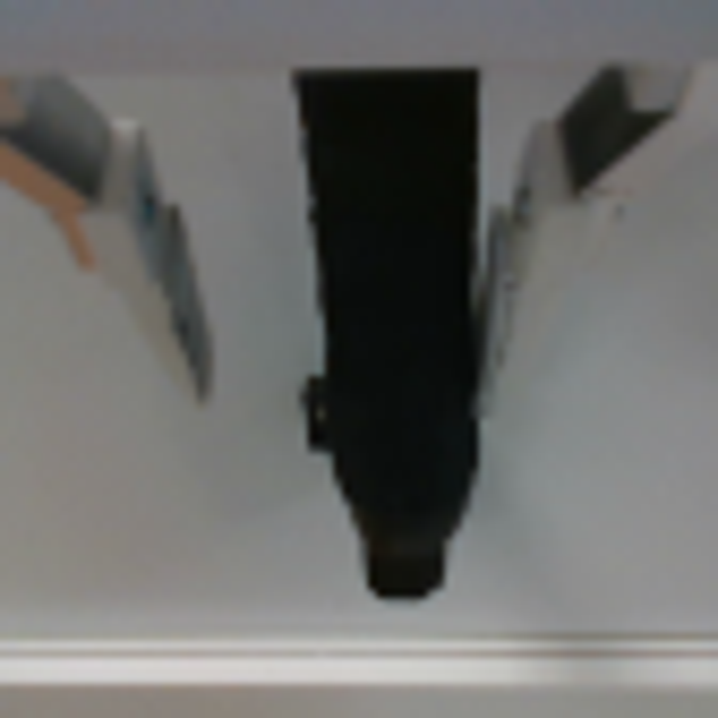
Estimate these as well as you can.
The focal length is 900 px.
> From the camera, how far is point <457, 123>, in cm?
That's 14.4 centimetres.
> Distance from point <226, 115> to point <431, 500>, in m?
Around 0.106 metres.
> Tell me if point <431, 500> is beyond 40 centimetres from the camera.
No.
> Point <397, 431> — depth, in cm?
Maybe 17.4 centimetres.
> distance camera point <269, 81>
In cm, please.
Approximately 21.4 centimetres.
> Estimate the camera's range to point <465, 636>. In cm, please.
Depth: 31.5 centimetres.
